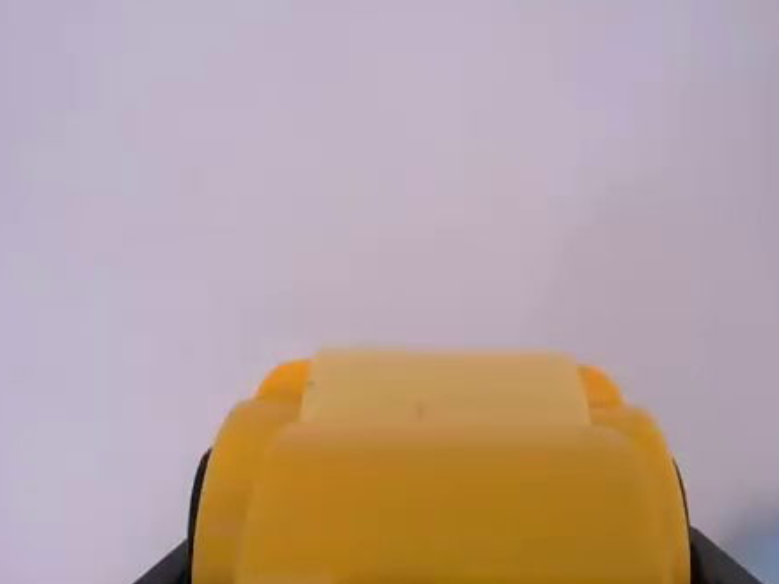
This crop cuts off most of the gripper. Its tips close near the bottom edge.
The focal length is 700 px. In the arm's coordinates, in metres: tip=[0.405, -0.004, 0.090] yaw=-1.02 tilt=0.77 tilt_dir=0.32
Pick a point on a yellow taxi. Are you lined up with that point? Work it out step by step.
Yellow taxi: at (446, 538)
Where the gripper would land if lowered straight down: (441, 572)
Offset right in the picture ≈ -0.006 m
Offset up in the picture ≈ 0.005 m
Picture right, in the arm's axes = (cos(yaw), sin(yaw)) = (cos(-1.02), sin(-1.02)) = (0.523, -0.852)
Picture up, in the arm's axes = (-sin(yaw), cos(yaw)) = (0.852, 0.523)
Move = offset right · picture right + offset up · picture up = -0.006 · (0.523, -0.852) + 0.005 · (0.852, 0.523) = (0.001, 0.008) m
Target = tip + move = (0.405, -0.004) + (0.001, 0.008) = (0.406, 0.004) m
Length of the move = √(0.001² + 0.008²) = 0.008 m
Lined up (within 0.02 m)? 0.008 < 0.02, so yes
